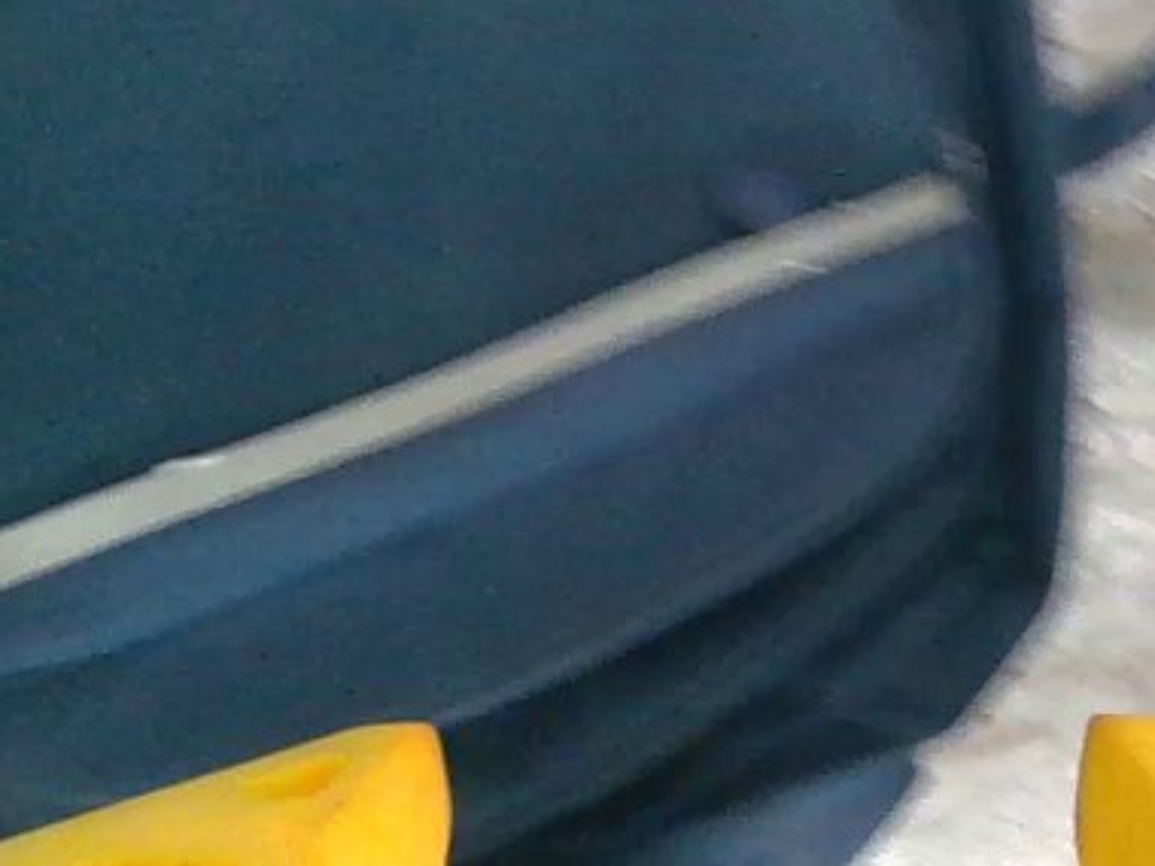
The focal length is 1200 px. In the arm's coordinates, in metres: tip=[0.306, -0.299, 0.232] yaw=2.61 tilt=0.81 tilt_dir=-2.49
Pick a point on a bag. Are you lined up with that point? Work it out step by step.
Bag: pixel (408, 147)
Spot straight below the gripper: (468, 730)
Offset right in the picture ≈ -0.021 m
Offset up in the picture ≈ 0.118 m
Picture right, in the arm's axes = (cos(yaw), sin(yaw)) = (cos(2.61), sin(2.61)) = (-0.862, 0.507)
Picture up, in the arm's axes = (-sin(yaw), cos(yaw)) = (-0.507, -0.862)
Move = offset right × picture right + offset up × picture up = -0.021 × (-0.862, 0.507) + 0.118 × (-0.507, -0.862) = (-0.042, -0.112) m
New position = tip + move = (0.306, -0.299) + (-0.042, -0.112) = (0.264, -0.411) m
Length of the move = √((-0.042)² + (-0.112)²) = 0.120 m
Lined up (within 0.02 m)? 0.120 ≥ 0.02, so no
